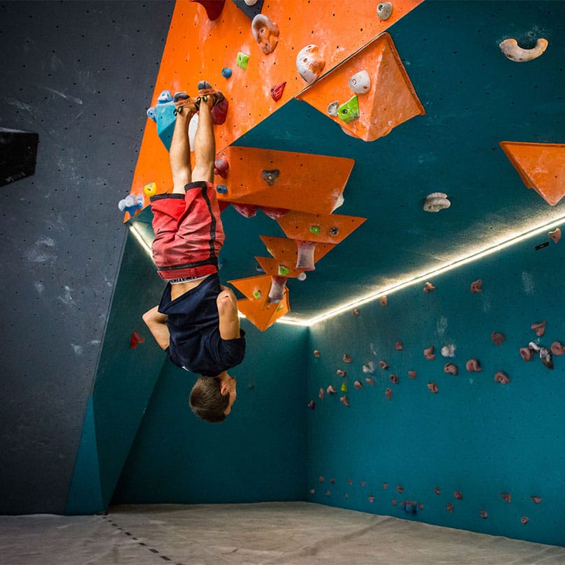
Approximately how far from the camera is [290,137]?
2.92m

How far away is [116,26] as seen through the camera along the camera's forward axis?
3.68 metres

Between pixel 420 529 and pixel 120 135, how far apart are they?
3707 mm

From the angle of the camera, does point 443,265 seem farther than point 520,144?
Yes

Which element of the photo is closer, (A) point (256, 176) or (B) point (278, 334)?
(A) point (256, 176)

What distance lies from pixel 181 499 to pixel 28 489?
1.96 metres

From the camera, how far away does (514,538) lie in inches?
165

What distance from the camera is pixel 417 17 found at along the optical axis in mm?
2031

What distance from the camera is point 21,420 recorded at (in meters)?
4.67

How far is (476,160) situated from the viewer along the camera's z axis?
10.5 feet

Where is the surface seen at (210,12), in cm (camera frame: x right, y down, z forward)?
(-36, -136, 301)

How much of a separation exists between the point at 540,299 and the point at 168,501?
171 inches

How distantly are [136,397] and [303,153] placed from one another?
130 inches

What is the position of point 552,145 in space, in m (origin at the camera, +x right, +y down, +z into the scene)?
(1.33, -0.67, 2.95)

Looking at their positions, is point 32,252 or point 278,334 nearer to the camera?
point 32,252

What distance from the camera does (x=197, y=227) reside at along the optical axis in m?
2.73

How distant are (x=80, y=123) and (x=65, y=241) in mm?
858

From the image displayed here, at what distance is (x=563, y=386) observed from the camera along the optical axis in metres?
3.95

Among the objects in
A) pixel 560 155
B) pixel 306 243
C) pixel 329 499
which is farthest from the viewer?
pixel 329 499

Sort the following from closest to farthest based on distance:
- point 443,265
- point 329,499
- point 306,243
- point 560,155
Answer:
point 560,155 → point 306,243 → point 443,265 → point 329,499

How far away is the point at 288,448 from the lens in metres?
7.09

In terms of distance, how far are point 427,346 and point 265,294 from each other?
4.85ft

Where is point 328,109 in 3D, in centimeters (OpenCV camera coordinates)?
(19, -70, 241)
